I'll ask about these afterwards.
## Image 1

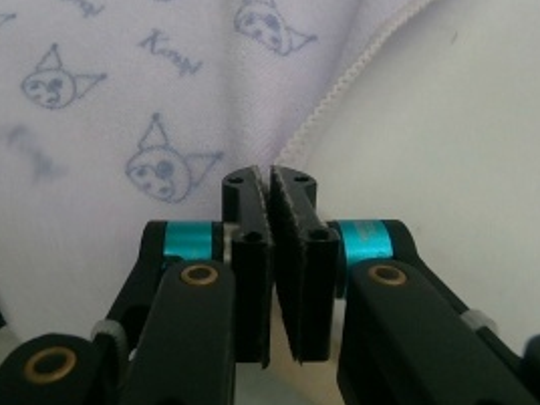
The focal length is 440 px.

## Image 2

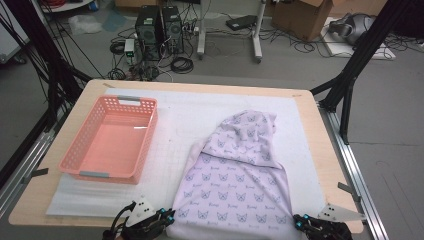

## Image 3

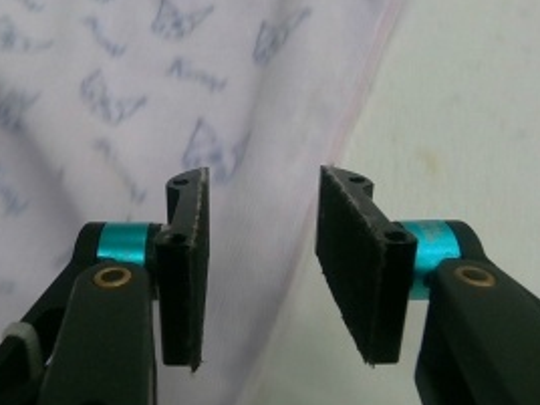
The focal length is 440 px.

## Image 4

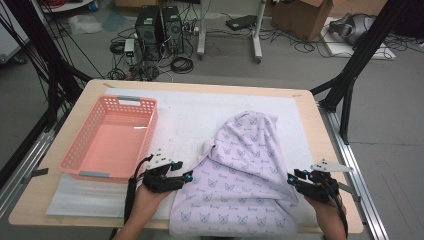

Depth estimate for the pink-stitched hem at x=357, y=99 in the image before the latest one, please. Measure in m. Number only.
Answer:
0.178
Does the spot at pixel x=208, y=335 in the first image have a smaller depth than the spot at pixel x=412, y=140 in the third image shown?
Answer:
yep
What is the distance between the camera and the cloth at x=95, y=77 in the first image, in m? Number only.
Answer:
0.135
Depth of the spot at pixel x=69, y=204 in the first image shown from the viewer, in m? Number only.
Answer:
0.119
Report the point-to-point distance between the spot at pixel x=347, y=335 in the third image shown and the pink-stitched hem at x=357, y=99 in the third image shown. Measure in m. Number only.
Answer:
0.092
